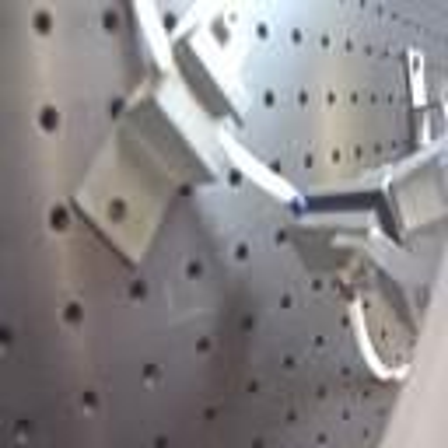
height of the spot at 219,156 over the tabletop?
2.9 cm.
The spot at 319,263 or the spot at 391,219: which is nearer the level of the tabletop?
The spot at 319,263.
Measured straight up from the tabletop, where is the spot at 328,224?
5.3 cm.
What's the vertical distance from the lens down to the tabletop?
12.6 cm.
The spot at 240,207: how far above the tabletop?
0.0 cm.
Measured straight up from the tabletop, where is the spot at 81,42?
0.0 cm.
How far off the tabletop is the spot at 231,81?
2.9 cm.
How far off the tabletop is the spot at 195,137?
2.9 cm.
